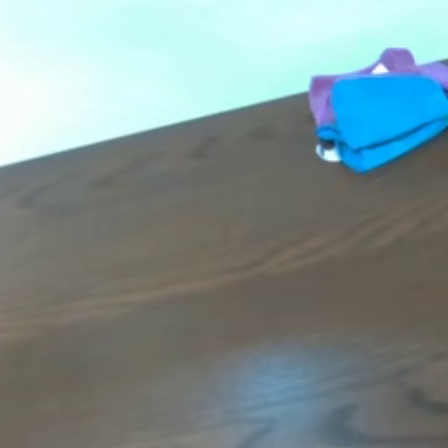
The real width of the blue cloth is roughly 14.2 cm.
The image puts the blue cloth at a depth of 69.4 cm.
